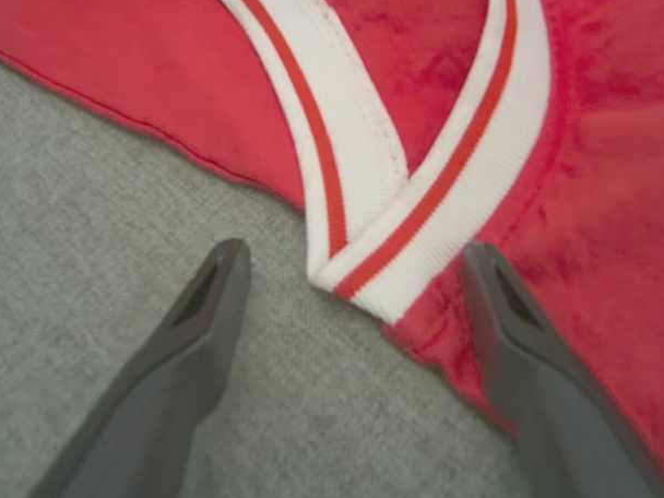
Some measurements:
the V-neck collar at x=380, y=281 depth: 11 centimetres
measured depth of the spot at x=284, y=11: 14 centimetres
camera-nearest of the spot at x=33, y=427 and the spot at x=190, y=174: The spot at x=33, y=427
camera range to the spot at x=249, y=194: 13 centimetres
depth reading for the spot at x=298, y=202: 12 centimetres
